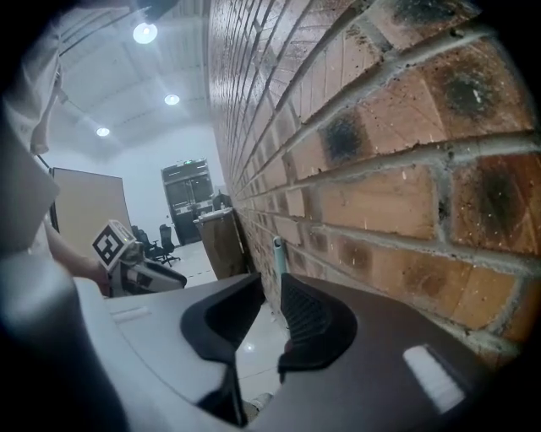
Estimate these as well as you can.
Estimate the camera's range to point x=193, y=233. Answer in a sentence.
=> Relative to the camera, point x=193, y=233 sits at a depth of 4794 mm.
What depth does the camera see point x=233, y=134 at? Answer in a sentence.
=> Point x=233, y=134 is at a depth of 567 mm.
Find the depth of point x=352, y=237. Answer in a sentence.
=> By my estimate, point x=352, y=237 is 116 mm from the camera.
